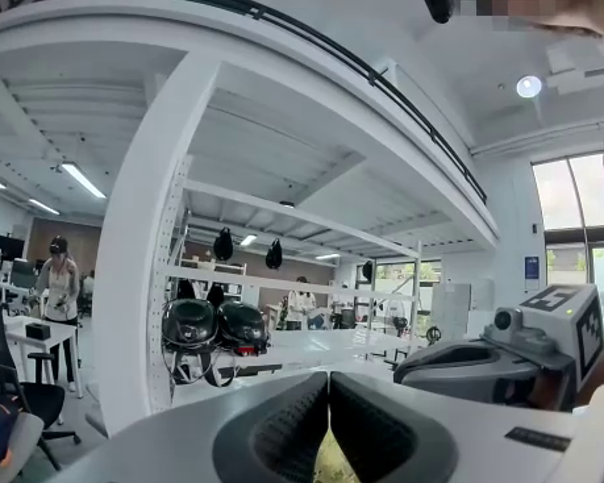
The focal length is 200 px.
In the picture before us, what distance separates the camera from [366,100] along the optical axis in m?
1.436

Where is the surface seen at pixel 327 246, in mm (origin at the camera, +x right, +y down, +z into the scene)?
(247, 50, 1959)

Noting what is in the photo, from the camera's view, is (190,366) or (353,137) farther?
(353,137)

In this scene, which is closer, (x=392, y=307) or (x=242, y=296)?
(x=392, y=307)

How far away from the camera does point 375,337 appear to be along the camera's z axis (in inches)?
64.31

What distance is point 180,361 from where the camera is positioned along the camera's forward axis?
0.759 metres

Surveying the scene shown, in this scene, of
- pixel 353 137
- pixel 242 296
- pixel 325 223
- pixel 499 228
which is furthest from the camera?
pixel 242 296

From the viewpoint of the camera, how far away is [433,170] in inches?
74.73

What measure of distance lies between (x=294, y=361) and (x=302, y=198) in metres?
2.347

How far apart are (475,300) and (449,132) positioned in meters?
3.651

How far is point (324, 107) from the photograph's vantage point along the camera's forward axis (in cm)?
129.3

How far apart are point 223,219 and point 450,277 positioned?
4829 mm

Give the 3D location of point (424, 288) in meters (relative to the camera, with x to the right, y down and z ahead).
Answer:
(3.250, 1.196, 4.574)

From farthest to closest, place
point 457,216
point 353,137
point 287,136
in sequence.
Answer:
point 457,216
point 287,136
point 353,137

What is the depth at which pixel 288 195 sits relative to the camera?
323.5cm

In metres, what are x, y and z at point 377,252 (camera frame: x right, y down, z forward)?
(0.748, 0.094, 1.895)

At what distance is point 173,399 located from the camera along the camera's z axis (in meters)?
0.916

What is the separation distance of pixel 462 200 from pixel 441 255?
8.333 feet

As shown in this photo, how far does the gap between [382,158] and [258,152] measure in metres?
1.387

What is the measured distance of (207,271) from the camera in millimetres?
923

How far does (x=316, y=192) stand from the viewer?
262.3 cm

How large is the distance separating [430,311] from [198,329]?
15.314 feet
